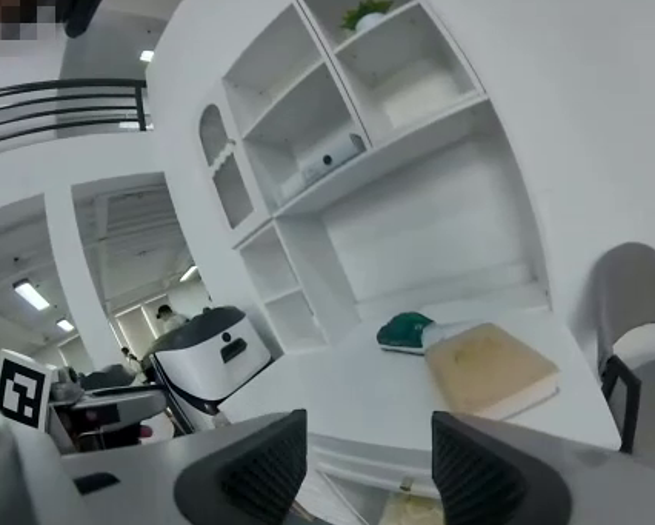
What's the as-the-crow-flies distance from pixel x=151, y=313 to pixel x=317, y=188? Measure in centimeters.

674.6 cm

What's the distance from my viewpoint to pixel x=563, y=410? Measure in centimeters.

17.0 cm

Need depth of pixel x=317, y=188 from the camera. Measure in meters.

0.688 m

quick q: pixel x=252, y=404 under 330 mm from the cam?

no

